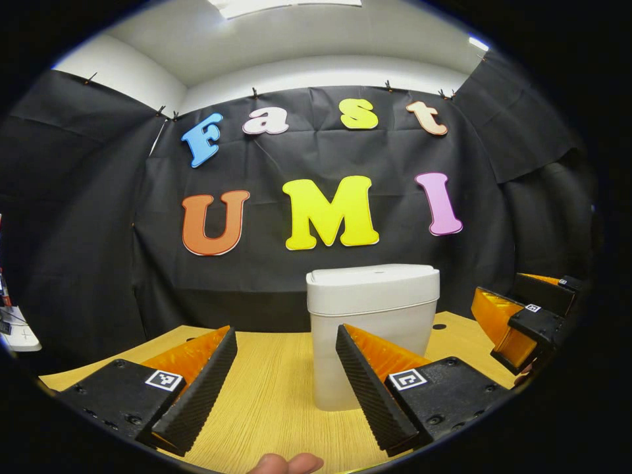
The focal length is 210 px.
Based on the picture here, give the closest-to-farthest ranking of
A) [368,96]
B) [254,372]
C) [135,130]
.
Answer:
[254,372]
[135,130]
[368,96]

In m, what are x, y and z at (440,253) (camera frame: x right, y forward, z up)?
(0.476, 0.696, -0.064)

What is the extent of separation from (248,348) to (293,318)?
0.662ft

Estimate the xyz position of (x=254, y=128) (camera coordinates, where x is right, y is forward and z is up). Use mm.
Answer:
(-250, 774, 538)

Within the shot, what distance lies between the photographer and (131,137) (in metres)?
0.57

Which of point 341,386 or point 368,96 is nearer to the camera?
point 341,386

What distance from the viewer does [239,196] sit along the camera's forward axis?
707 mm

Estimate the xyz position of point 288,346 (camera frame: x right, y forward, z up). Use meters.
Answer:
(-0.066, 0.497, -0.338)

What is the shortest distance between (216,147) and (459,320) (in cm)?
119.8

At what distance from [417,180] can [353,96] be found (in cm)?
57.8

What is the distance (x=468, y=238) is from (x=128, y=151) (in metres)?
1.49

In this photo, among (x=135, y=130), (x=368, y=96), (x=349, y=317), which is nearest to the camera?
(x=349, y=317)

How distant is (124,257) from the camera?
559mm

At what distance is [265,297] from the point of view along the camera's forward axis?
2.102 ft

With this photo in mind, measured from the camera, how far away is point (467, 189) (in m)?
0.70

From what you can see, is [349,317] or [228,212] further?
[228,212]

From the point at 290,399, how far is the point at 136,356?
392mm

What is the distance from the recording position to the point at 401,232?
707mm

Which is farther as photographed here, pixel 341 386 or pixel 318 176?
pixel 318 176

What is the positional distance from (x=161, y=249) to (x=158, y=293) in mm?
204

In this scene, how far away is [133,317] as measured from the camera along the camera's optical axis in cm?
54.0

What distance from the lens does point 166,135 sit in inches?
29.55

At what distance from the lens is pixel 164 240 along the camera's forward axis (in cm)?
64.6
